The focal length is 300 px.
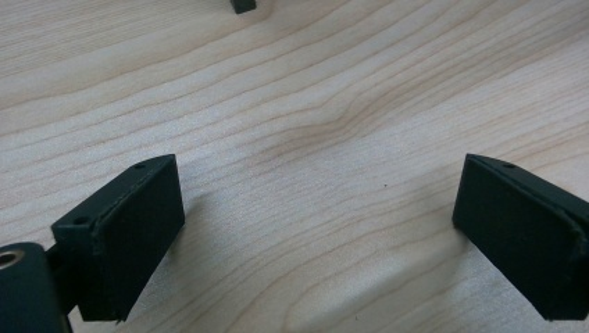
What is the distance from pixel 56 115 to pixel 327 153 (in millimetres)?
137

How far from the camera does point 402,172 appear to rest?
0.14 m

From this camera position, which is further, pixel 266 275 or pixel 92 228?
pixel 266 275

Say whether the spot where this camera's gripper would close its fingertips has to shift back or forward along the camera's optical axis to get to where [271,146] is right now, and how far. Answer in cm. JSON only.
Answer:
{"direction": "forward", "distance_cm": 3.5}

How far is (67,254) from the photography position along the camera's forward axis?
0.06m

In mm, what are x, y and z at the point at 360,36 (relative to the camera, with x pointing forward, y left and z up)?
(171, -37, 74)

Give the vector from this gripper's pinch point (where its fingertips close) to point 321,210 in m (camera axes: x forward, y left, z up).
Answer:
(0.024, -0.003, -0.012)

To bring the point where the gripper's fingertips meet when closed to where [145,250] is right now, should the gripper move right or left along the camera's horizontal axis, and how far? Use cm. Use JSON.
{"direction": "left", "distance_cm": 4.9}

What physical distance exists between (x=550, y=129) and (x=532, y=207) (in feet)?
0.37

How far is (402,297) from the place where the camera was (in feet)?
0.41

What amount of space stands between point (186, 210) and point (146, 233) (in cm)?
5.8

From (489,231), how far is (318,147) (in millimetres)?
81

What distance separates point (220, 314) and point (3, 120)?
0.14 meters

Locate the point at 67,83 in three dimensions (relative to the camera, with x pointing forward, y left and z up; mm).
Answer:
(158, 120, 44)

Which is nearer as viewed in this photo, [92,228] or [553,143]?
[92,228]

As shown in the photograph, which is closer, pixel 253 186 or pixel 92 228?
pixel 92 228

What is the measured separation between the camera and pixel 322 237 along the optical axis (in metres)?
0.13

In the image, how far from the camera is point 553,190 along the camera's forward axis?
2.91 inches

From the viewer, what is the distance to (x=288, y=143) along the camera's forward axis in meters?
0.15

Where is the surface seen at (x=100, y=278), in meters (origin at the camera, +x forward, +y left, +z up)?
(0.065, 0.042, -0.024)

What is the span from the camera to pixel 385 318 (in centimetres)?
12.1

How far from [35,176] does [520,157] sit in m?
0.23

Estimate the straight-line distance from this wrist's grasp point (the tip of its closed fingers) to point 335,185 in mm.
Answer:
30

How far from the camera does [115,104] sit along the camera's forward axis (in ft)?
0.50

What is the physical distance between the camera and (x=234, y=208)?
0.449 ft
